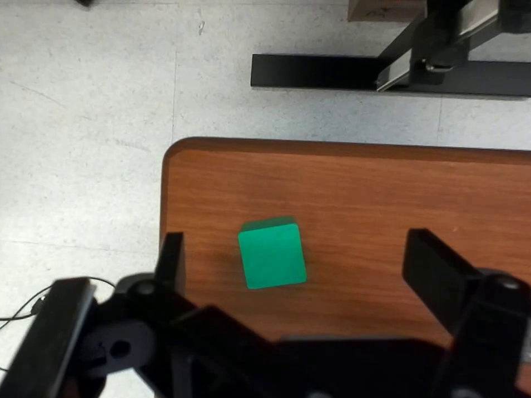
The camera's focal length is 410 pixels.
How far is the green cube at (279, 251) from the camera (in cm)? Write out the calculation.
Real size: about 2.6 cm
Endpoints: (241, 257), (301, 248)
Size in pixels = sqrt((301 - 241)^2 + (257 - 248)^2) = 61 px
Depth = focal length * real size / size in pixels = 410 * 2.6 / 61 = 17.5 cm
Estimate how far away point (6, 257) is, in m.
1.14
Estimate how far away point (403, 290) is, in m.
0.22
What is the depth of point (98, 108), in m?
1.06
